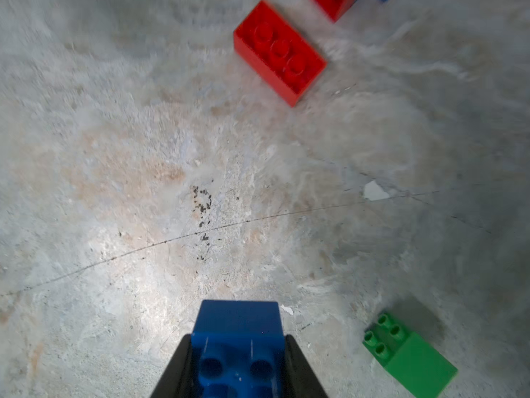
The real-world width of the green brick at column 400, row 349 is close to 31 mm.
The camera sees the blue lego brick at column 237, row 339 at a depth of 81 mm.
The range from the camera to the green brick at column 400, row 349 is 162 mm.
